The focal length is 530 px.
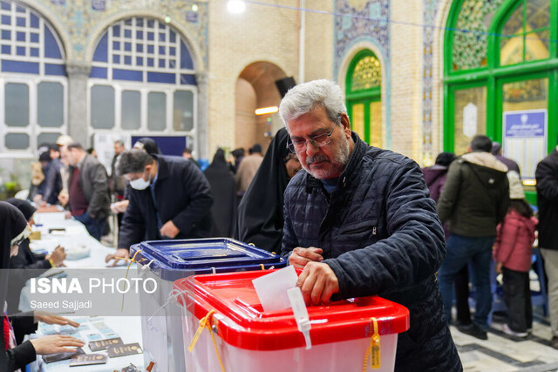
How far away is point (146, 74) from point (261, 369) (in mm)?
12275

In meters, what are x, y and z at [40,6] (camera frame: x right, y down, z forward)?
(-5.05, -3.80, 11.12)

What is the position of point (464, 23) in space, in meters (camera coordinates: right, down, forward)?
(3.29, -2.89, 9.32)

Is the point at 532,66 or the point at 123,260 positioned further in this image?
the point at 532,66

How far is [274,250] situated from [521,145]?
6630 mm

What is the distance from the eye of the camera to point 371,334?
3.72 feet

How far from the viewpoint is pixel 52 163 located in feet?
26.6

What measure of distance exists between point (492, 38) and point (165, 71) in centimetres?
746

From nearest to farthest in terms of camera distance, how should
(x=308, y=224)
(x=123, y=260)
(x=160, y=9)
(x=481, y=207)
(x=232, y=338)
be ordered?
(x=232, y=338)
(x=308, y=224)
(x=123, y=260)
(x=481, y=207)
(x=160, y=9)

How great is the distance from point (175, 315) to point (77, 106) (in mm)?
11327

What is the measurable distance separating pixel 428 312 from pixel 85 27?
1175 cm

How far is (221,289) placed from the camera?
4.39ft

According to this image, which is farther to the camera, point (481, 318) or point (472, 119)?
point (472, 119)

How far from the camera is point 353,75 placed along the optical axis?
40.0 ft

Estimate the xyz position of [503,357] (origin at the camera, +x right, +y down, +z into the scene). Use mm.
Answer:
(1888, 1444, 4418)

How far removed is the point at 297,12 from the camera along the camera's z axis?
13.8 metres

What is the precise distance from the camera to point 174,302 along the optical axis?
4.68 ft

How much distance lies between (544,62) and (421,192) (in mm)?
7345

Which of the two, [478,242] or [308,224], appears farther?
[478,242]

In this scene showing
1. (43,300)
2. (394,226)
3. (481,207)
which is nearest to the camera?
(394,226)

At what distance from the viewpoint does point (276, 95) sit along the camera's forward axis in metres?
14.7

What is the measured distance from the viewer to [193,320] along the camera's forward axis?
131 cm

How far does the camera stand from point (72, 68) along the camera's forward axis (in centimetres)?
1155
